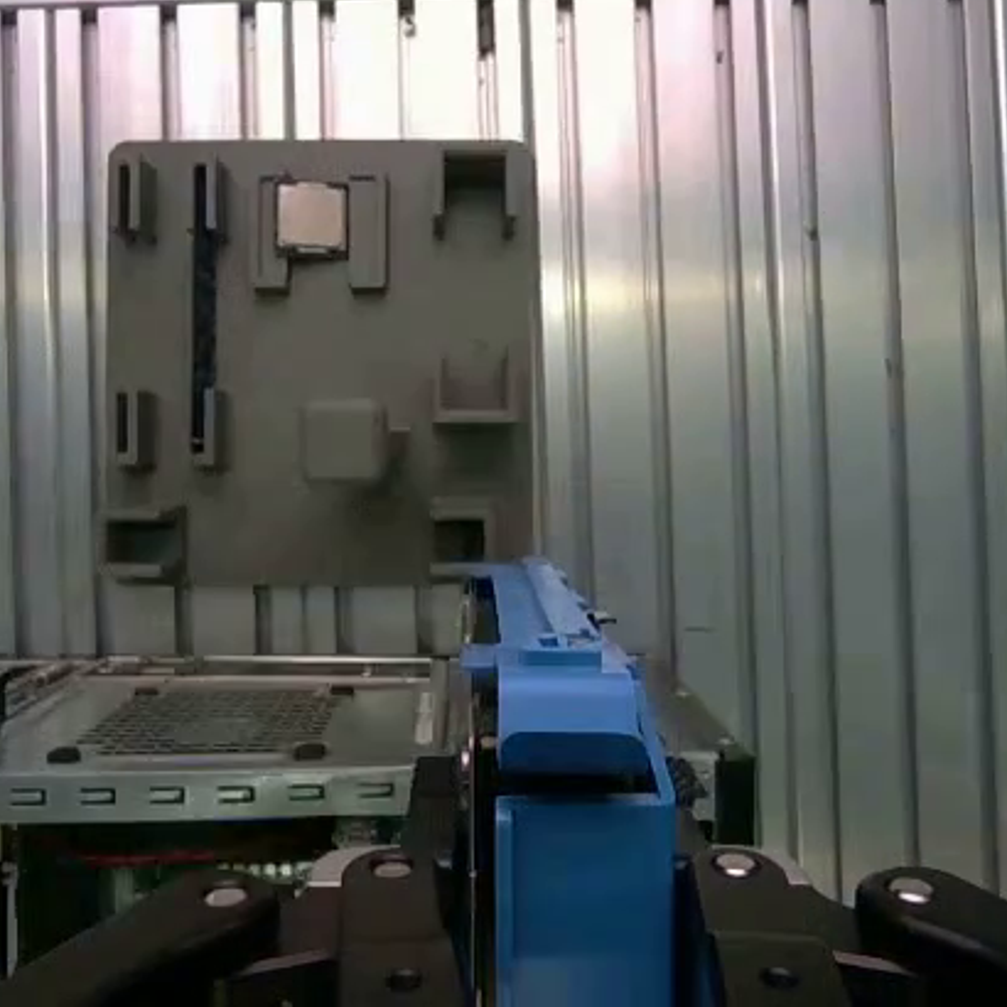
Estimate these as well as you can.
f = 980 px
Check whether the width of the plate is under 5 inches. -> Nope.
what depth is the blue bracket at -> Roughly 4.8 inches.
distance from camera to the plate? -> Roughly 18.8 inches.
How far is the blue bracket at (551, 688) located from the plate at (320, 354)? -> Roughly 14.6 inches.
